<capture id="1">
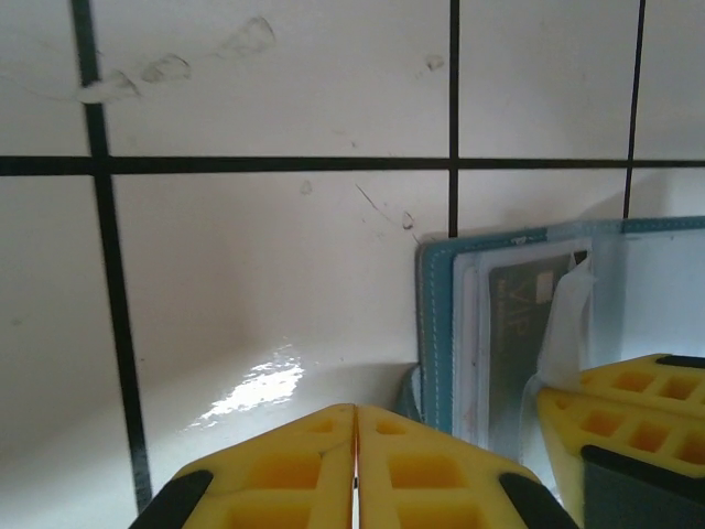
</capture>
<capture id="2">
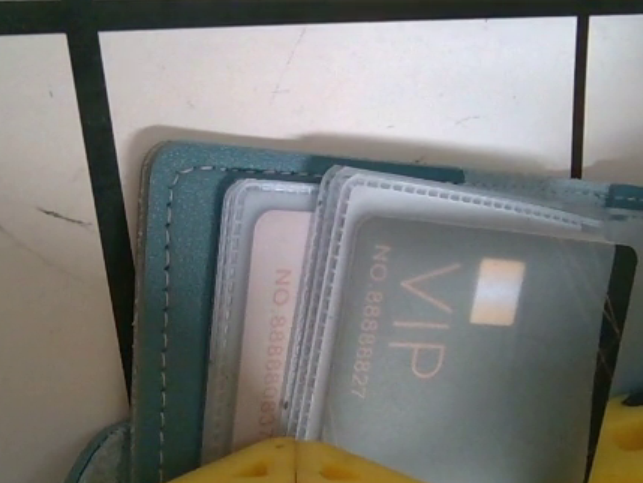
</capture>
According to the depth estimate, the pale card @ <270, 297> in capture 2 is 8.7 centimetres from the camera.
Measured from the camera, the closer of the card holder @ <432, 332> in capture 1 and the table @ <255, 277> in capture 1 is the table.
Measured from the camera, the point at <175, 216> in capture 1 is 10.2 centimetres away.
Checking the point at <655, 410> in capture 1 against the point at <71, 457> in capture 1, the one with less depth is the point at <71, 457> in capture 1.
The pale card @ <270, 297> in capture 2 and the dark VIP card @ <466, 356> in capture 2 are 3.7 centimetres apart.
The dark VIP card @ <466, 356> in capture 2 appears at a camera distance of 10.2 centimetres.
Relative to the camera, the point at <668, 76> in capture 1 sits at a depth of 19.1 centimetres.
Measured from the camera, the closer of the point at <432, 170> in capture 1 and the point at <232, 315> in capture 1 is the point at <232, 315> in capture 1.
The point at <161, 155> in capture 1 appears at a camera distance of 9.9 centimetres.
